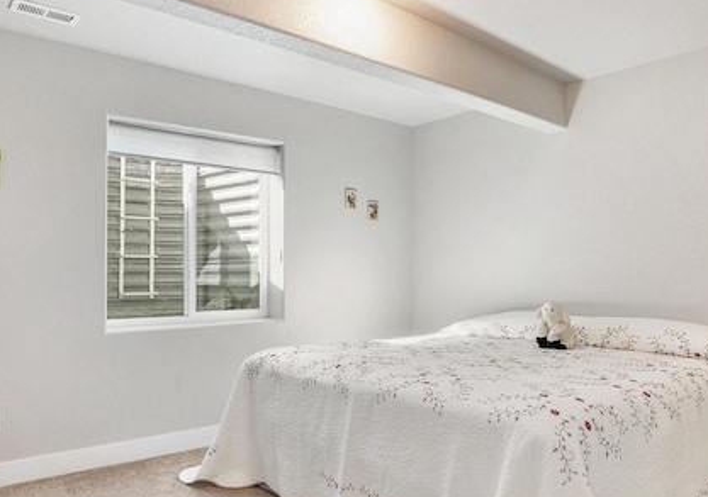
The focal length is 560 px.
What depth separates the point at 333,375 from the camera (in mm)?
2230

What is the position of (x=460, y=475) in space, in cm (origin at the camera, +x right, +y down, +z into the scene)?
(32, 69, 167)

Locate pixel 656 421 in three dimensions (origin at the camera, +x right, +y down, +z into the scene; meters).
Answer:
(0.99, 0.57, 1.86)

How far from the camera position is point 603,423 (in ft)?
5.47

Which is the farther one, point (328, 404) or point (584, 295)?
point (584, 295)

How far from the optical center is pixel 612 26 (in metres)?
2.77

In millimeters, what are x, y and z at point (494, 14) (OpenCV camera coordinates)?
(607, -1008, 2597)

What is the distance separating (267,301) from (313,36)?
6.65 feet

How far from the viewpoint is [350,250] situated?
4.07 m

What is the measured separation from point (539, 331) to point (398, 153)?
6.58 feet

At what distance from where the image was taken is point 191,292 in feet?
11.5

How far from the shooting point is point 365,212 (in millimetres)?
4185

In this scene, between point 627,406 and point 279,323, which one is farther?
point 279,323

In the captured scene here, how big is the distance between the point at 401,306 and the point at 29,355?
8.68 feet

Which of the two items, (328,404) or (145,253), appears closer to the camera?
(328,404)

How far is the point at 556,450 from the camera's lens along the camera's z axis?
1.48m

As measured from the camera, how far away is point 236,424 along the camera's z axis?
2.58 metres

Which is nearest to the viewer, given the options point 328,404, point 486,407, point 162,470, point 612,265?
point 486,407

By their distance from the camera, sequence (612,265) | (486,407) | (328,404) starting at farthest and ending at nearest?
(612,265) → (328,404) → (486,407)

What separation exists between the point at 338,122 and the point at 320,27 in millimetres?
1822

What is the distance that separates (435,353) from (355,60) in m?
1.34

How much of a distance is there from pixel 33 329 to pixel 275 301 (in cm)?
151

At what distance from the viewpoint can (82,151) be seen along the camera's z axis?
9.49 ft
